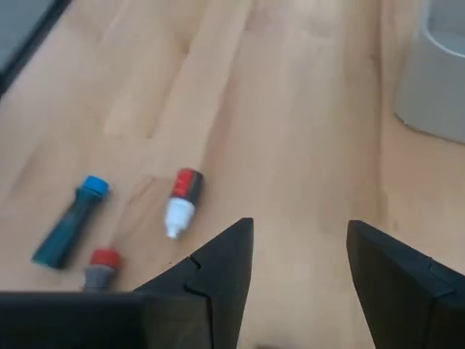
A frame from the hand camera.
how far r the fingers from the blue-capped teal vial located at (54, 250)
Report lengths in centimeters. About 18.1 cm.
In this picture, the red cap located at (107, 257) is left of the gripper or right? Going by the photo, left.
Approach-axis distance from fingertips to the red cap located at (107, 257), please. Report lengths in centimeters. Something like 7.2 cm.
